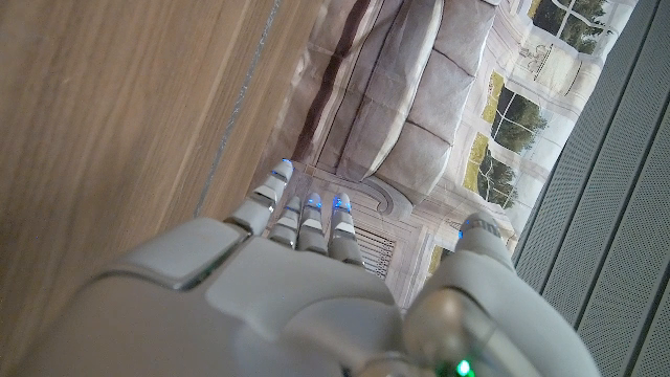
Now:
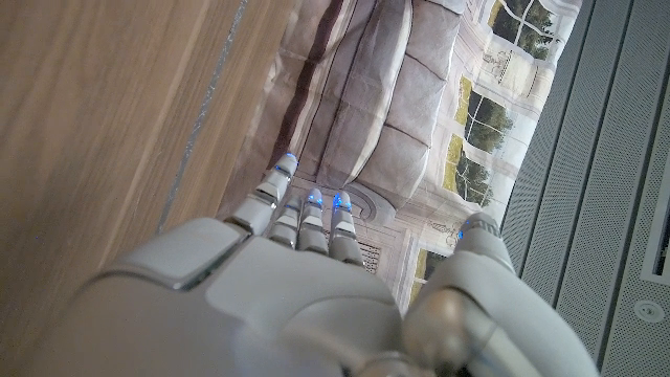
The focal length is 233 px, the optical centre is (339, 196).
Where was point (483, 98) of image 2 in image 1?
[515, 95]
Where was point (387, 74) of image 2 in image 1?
[413, 70]
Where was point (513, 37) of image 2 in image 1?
[556, 28]
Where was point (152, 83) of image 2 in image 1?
[196, 89]
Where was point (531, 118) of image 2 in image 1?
[568, 118]
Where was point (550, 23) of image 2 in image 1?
[602, 12]
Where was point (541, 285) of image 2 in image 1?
[568, 294]
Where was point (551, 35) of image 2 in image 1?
[601, 25]
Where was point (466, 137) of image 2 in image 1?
[493, 136]
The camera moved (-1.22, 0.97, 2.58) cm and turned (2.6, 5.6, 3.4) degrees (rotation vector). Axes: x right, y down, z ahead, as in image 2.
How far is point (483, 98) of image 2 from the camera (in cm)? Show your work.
Match in image 1: (515, 95)
Lens distortion: small, but non-square pixels can throw off triangulation
Depth ~ 74.9 cm
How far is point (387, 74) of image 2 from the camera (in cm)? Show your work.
Match in image 1: (413, 70)
Lens distortion: small, but non-square pixels can throw off triangulation
Depth ~ 58.7 cm
